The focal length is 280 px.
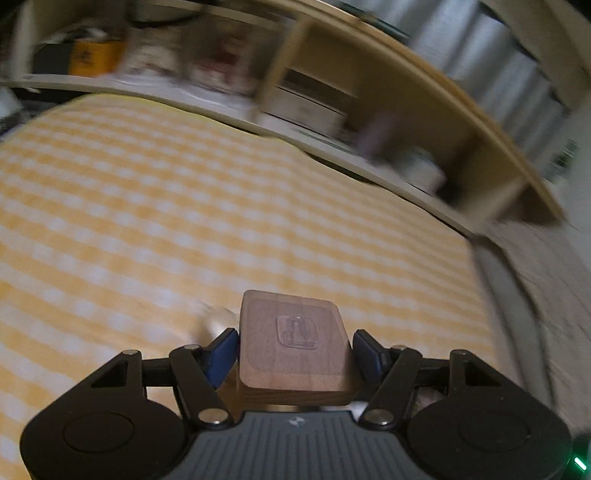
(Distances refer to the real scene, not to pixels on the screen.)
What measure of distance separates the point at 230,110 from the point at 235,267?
14.88 inches

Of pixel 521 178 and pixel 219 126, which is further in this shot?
pixel 521 178

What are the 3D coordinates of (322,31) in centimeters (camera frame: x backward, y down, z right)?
(-54.3, -51.3, 6.5)

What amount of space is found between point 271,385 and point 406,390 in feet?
0.193

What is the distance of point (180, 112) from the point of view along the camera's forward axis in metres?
0.474

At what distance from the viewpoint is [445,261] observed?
0.561 m

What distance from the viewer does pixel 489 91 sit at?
2.303ft

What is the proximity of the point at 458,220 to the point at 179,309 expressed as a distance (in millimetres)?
757

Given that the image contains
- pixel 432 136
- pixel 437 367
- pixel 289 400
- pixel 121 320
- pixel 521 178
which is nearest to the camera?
pixel 437 367

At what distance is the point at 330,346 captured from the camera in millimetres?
128

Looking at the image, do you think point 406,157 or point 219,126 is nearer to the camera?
point 219,126

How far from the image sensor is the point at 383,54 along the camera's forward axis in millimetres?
433

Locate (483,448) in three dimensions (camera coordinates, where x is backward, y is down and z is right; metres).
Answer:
(-0.037, 0.043, 0.041)

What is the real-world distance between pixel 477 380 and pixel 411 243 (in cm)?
48.7

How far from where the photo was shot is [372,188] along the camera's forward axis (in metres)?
0.595

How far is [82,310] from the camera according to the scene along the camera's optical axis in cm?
20.2

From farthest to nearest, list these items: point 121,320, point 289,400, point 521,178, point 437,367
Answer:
point 521,178 > point 121,320 > point 289,400 > point 437,367

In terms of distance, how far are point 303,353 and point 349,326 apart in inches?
9.22

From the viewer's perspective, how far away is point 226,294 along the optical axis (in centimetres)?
29.4

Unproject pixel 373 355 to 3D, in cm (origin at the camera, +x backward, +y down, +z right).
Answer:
(-10.7, 4.8, 3.3)

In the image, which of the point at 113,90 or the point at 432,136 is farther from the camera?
the point at 432,136

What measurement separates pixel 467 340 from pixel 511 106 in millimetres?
855

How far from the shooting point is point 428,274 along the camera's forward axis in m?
0.494
